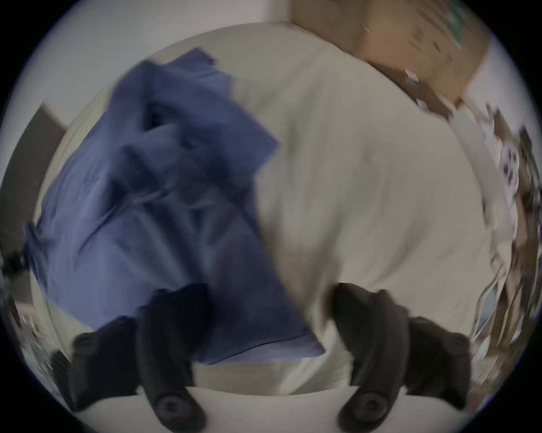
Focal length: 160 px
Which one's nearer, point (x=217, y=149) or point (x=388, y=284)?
Point (x=388, y=284).
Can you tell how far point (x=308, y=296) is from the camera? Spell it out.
Nine centimetres.
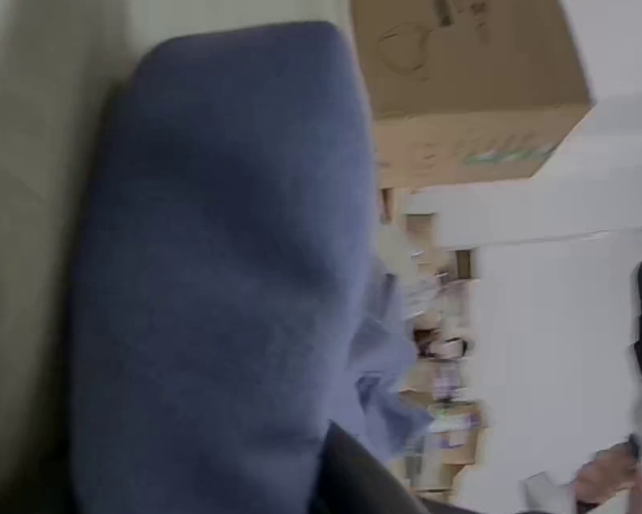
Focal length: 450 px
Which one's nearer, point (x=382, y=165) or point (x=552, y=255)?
Point (x=382, y=165).
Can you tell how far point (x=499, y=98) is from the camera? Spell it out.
Eighty-four centimetres.
